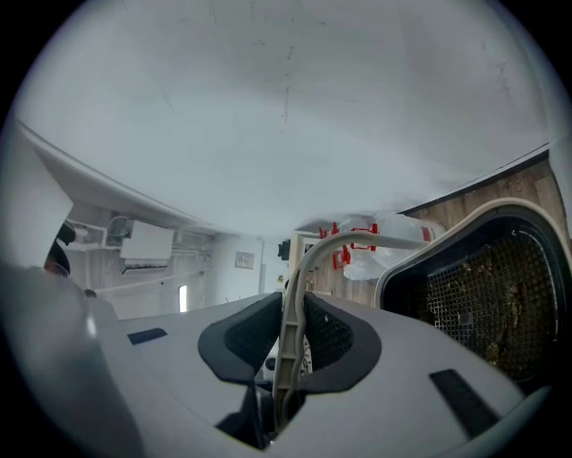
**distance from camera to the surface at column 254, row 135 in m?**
It's roughly 0.3 meters from the lens.

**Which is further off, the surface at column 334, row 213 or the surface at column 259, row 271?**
The surface at column 259, row 271 is deeper.

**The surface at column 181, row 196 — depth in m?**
0.9 meters.

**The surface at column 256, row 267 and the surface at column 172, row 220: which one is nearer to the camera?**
Looks like the surface at column 172, row 220.

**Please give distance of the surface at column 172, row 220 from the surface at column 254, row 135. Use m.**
That's roughly 2.4 meters.

